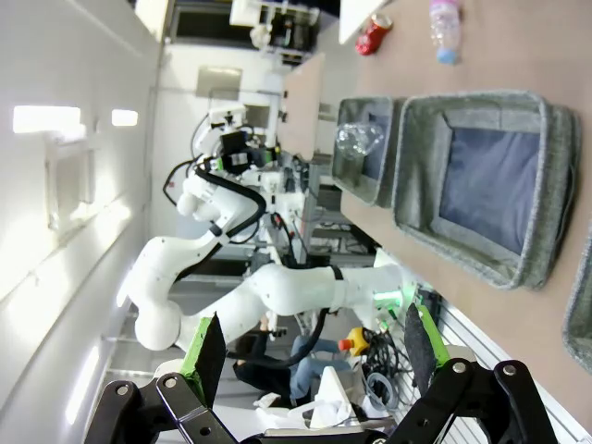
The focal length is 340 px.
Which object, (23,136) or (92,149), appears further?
(92,149)

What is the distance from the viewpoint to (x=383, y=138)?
2.489ft

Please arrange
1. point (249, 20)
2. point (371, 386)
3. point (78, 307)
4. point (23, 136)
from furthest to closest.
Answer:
point (249, 20)
point (78, 307)
point (23, 136)
point (371, 386)

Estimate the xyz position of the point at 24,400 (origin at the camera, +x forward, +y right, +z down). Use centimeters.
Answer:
(153.6, -182.3, 115.6)

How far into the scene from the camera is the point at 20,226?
174.0 centimetres

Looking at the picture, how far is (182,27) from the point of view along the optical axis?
5.257m

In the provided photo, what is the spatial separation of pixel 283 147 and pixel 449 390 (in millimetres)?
2509

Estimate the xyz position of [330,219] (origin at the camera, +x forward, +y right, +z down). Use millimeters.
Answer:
(1978, 215, -61)

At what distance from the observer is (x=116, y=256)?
12.168 ft

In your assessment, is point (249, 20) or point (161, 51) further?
point (161, 51)

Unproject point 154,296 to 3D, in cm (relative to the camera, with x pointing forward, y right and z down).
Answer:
(74.8, -33.2, 15.7)

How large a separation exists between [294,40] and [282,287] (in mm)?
4847

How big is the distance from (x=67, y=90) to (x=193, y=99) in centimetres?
327.2

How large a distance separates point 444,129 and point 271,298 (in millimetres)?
541

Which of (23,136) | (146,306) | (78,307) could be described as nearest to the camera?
(146,306)

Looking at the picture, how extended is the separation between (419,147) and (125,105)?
4272 mm

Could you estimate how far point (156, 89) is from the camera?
5.222 m

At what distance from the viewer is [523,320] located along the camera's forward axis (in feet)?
1.163

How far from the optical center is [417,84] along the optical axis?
616 mm

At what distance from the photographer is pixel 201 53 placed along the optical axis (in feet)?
17.426

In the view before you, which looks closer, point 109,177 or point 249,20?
point 109,177

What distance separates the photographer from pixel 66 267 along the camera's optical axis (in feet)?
7.851

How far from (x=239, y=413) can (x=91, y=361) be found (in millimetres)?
2457
